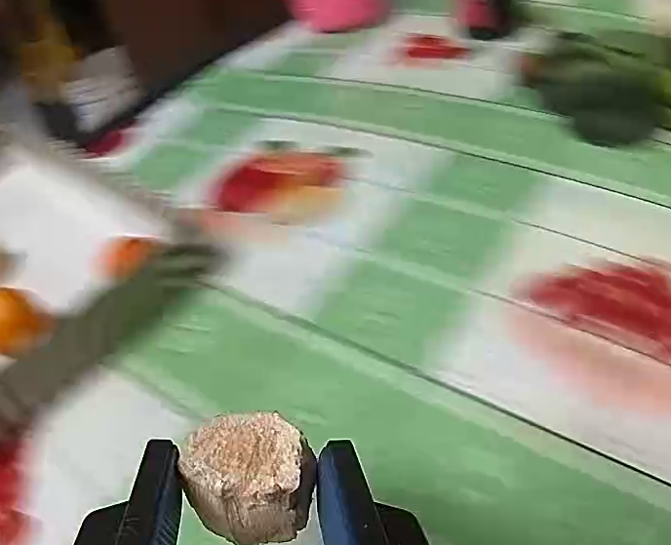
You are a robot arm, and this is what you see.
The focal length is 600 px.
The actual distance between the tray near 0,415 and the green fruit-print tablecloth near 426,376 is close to 7 inches.
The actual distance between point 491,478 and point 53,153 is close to 12 inches.
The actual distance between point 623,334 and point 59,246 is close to 11 inches.
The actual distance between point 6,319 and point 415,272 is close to 7 inches.
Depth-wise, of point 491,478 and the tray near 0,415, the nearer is point 491,478.
